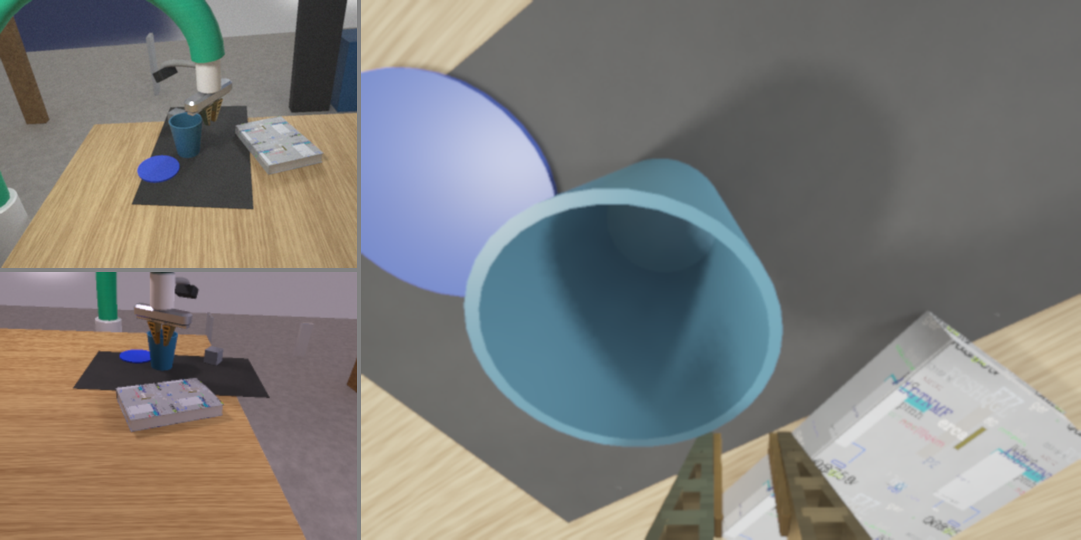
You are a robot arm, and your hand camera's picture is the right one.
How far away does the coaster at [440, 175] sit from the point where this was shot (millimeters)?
Somewhere near 153 millimeters.
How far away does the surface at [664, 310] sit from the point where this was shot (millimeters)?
Somewhere near 154 millimeters.
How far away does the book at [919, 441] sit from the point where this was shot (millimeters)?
Somewhere near 201 millimeters.
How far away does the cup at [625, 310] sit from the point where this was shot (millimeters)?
Somewhere near 150 millimeters.
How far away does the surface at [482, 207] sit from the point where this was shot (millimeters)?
Somewhere near 159 millimeters.
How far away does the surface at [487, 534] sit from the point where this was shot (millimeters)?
Somewhere near 267 millimeters.
